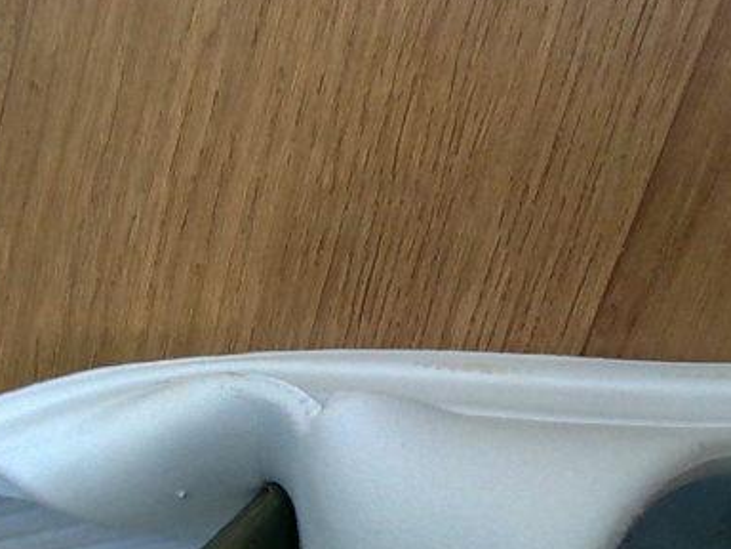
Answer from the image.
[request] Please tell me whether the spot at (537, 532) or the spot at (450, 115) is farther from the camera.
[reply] the spot at (450, 115)
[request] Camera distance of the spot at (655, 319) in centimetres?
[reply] 9.6cm
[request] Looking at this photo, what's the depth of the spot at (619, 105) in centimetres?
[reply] 9.9cm
